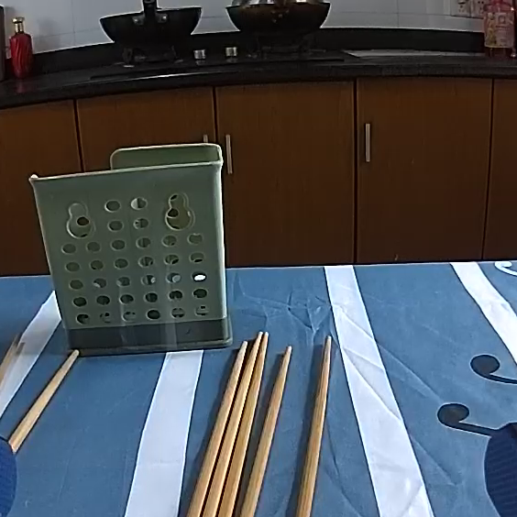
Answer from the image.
I need the width of the green perforated utensil holder at 133,236. I need it in centimetres. Just the number.
Answer:
12.8
